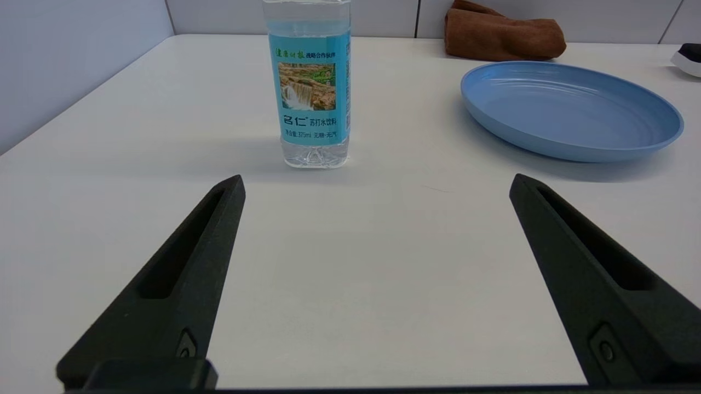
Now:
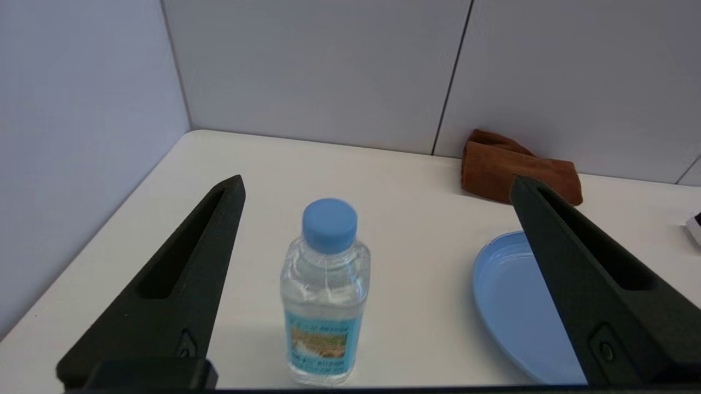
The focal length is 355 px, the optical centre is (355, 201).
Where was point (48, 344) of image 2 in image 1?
[46, 160]
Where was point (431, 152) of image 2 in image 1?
[414, 35]
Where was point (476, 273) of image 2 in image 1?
[464, 86]
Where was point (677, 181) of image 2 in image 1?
[659, 41]
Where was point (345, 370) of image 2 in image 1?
[339, 137]
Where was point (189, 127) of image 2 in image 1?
[173, 32]
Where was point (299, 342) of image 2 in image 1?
[290, 92]
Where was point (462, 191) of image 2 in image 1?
[447, 56]
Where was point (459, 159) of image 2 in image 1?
[442, 39]
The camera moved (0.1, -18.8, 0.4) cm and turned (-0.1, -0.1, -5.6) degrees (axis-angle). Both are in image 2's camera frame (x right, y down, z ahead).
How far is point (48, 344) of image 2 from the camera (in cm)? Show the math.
Match in image 1: (46, 160)
Lens distortion: small
With the camera's turn undone = (46, 160) rotated by (0.1, 0.1, 5.6) degrees = (52, 130)
Shift in y = 130 - 344 = -214 px
Pixels from centre = 130 - 201 = -71 px
Depth = (focal length × move down - pixels from centre × move ahead) / shift = (355 × (-18.8) - (-71) × 0.4) / (-214) = (-6674 - (-28.4)) / (-214) = -6645.6 / (-214) = 31.1 cm
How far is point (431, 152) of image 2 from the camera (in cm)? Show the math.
Match in image 1: (414, 35)
Lens distortion: small
With the camera's turn undone = (414, 35) rotated by (0.1, 0.1, 5.6) degrees = (431, 41)
Shift in y = 41 - 152 = -111 px
Pixels from centre = 41 - 201 = -160 px
Depth = (focal length × move down - pixels from centre × move ahead) / shift = (355 × (-18.8) - (-160) × 0.4) / (-111) = (-6674 - (-64)) / (-111) = -6610 / (-111) = 59.5 cm
